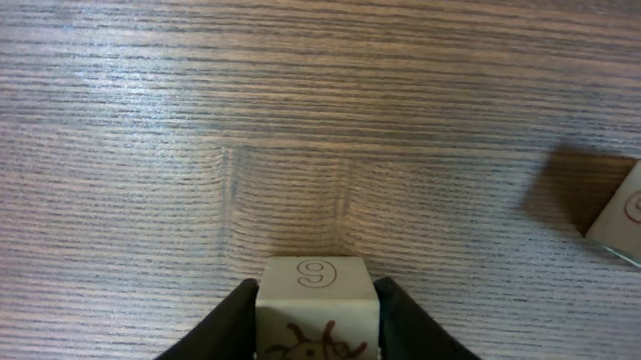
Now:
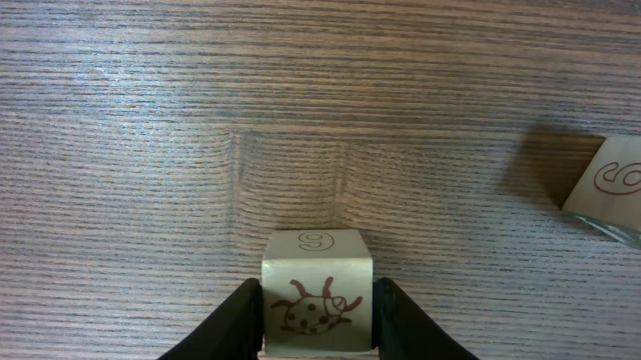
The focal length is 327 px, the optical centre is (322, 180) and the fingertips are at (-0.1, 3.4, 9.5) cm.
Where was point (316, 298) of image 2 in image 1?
[315, 343]
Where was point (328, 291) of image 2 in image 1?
[328, 336]
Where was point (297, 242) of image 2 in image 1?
[296, 274]
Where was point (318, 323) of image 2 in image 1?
out of view
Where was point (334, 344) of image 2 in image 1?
out of view
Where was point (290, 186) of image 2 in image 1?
[288, 206]
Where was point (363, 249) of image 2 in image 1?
[368, 286]
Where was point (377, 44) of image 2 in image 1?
[386, 51]
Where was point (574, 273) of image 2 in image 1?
[595, 305]
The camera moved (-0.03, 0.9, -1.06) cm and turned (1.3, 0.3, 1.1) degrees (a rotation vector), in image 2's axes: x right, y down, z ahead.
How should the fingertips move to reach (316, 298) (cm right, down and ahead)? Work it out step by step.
Same point in image 1: (315, 343)
Lens distortion: small
With the camera's turn undone = (315, 343) rotated by (-1.3, -0.3, -1.1) degrees = (316, 353)
Disparity in y = 353 − 298 = 55 px
Pixels from centre = 353 − 180 = 173 px
Depth = (focal length × move down − pixels from centre × move ahead) ÷ disparity = (327 × 0.9 − 173 × (-1.06)) ÷ 55 = (294.3 − (-183.38)) ÷ 55 = 477.68 ÷ 55 = 8.7 cm
Right of the camera = (x − centre x) × depth ÷ focal length = (316 − 322) × 8.7 ÷ 327 = -0.2 cm
Down from the camera = (y − centre y) × depth ÷ focal length = (298 − 180) × 8.7 ÷ 327 = 3.1 cm
From the fingertips = (right, down, depth) − fingertips = (-0.2, 3.1, 8.7) − (-0.1, 3.4, 9.5) = (-0.1, -0.3, -0.8) cm
Would the fingertips close on that exact spot? yes
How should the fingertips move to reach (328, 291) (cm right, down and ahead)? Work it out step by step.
Same point in image 1: (328, 336)
Lens distortion: small
With the camera's turn undone = (328, 336) rotated by (-1.3, -0.3, -1.1) degrees = (329, 345)
Disparity in y = 345 − 291 = 54 px
Pixels from centre = 345 − 180 = 165 px
Depth = (focal length × move down − pixels from centre × move ahead) ÷ disparity = (327 × 0.9 − 165 × (-1.06)) ÷ 54 = (294.3 − (-174.9)) ÷ 54 = 469.2 ÷ 54 = 8.7 cm
Right of the camera = (x − centre x) × depth ÷ focal length = (328 − 322) × 8.7 ÷ 327 = 0.2 cm
Down from the camera = (y − centre y) × depth ÷ focal length = (291 − 180) × 8.7 ÷ 327 = 3.0 cm
From the fingertips = (right, down, depth) − fingertips = (0.2, 3.0, 8.7) − (-0.1, 3.4, 9.5) = (0.3, -0.4, -0.8) cm
Would the fingertips close on that exact spot? yes
